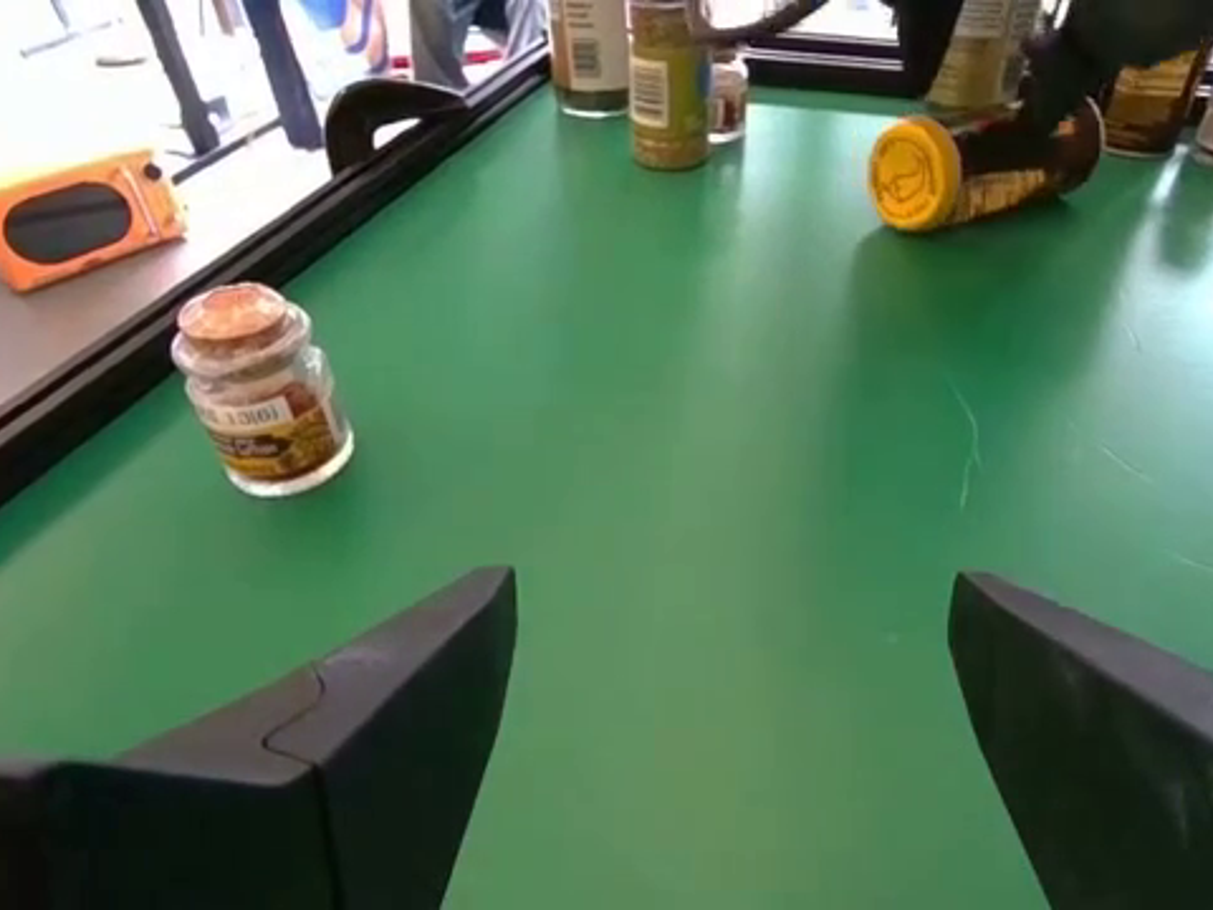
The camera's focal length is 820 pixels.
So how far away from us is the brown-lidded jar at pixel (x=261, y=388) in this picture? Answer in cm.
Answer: In this image, the depth of the brown-lidded jar at pixel (x=261, y=388) is roughly 24.1 cm.
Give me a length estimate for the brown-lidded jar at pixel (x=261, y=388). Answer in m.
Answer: In the real world, the longest dimension of the brown-lidded jar at pixel (x=261, y=388) is about 0.065 m.
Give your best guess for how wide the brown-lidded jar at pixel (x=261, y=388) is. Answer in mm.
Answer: A grasp on the brown-lidded jar at pixel (x=261, y=388) requires a jaw opening of about 41 mm.
